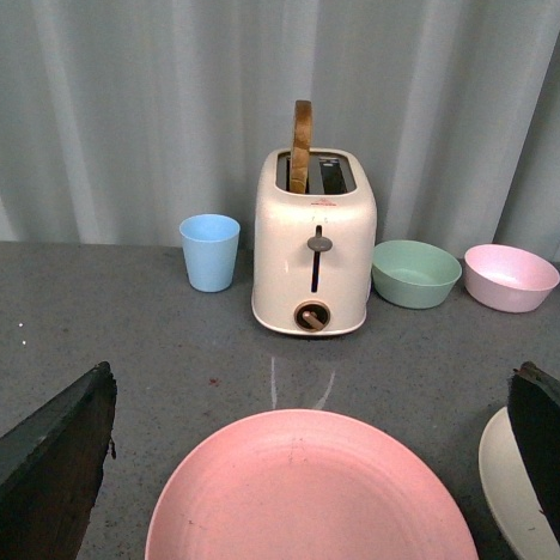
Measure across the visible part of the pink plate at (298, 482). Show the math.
Real span ~ 21.4 cm
Edge pixels: (166, 484), (440, 484)
Apparent span = 440 - 166 = 274 px
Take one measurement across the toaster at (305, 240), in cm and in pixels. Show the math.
Real span ~ 12.5 cm
Edge pixels: (255, 238), (373, 245)
Apparent span = sqrt((373 - 255)**2 + (245 - 238)**2) = 118 px
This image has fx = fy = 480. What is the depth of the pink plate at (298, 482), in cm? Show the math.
Depth = focal length * real span / apparent span = 480 * 21.4 / 274 = 37.5 cm
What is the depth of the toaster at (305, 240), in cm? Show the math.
Depth = focal length * real span / apparent span = 480 * 12.5 / 118 = 50.8 cm
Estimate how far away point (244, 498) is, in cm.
38.6
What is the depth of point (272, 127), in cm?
65.4
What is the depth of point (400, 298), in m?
0.621
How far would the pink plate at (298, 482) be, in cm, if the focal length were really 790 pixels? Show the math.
Depth = focal length * real span / apparent span = 790 * 21.4 / 274 = 61.7 cm
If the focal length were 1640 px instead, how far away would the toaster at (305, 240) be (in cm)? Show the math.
Depth = focal length * real span / apparent span = 1640 * 12.5 / 118 = 173.7 cm
